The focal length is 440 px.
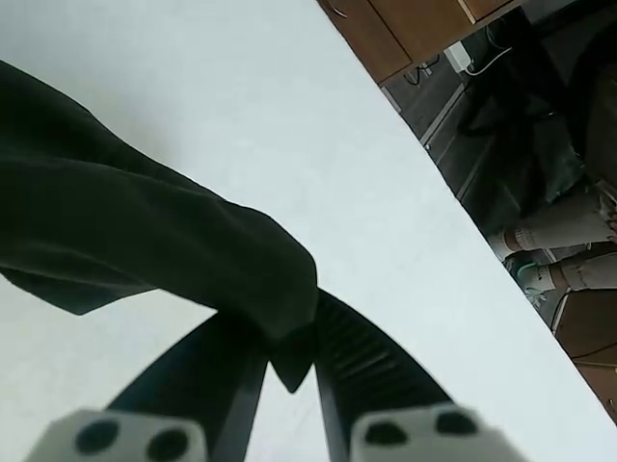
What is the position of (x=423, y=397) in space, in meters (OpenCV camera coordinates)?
(0.023, 0.033, 0.085)

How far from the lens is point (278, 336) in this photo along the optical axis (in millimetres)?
117

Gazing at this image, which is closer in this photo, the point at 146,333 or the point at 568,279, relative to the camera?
the point at 146,333

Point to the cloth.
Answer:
(116,222)

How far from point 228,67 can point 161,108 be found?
5.2cm

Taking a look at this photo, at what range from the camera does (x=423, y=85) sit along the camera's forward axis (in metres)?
1.477

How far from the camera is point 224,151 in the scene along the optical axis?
0.864 ft

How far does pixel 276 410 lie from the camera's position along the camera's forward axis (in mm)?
260

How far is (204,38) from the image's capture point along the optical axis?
266 millimetres

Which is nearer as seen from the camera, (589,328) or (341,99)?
(341,99)

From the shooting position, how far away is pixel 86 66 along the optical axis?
0.229 m

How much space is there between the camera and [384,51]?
1.070 m

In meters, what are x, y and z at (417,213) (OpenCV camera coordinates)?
(0.090, -0.009, 0.342)

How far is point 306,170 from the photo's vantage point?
0.959 feet

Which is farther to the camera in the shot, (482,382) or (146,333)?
(482,382)

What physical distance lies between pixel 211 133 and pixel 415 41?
0.898 m

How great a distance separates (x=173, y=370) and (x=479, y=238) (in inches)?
13.28

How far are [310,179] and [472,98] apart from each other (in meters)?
1.516
